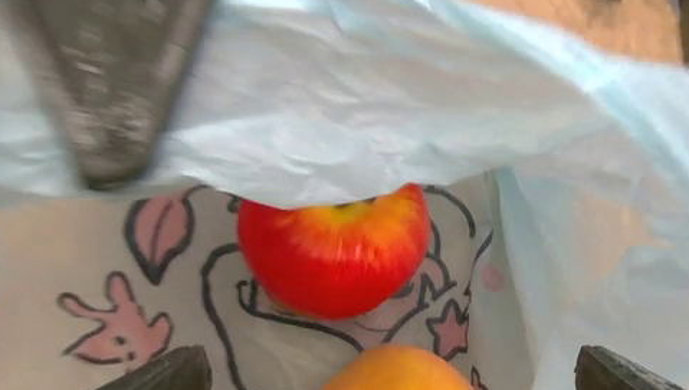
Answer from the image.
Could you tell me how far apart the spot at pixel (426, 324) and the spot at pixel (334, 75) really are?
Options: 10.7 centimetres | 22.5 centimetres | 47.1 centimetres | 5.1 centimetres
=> 22.5 centimetres
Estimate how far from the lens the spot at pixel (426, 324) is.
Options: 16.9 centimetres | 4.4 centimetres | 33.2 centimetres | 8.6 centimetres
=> 33.2 centimetres
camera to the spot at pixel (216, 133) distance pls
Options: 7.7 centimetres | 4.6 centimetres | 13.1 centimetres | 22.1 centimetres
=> 13.1 centimetres
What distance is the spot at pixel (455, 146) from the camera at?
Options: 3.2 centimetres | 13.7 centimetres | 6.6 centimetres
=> 13.7 centimetres
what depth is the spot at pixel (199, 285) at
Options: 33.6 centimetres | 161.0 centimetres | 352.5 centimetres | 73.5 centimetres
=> 33.6 centimetres
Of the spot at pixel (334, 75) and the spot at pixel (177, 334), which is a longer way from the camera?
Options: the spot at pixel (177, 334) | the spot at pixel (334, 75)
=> the spot at pixel (177, 334)
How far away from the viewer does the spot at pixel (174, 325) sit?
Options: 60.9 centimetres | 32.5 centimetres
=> 32.5 centimetres
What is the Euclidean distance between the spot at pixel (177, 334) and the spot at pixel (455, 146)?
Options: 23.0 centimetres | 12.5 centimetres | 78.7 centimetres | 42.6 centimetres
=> 23.0 centimetres
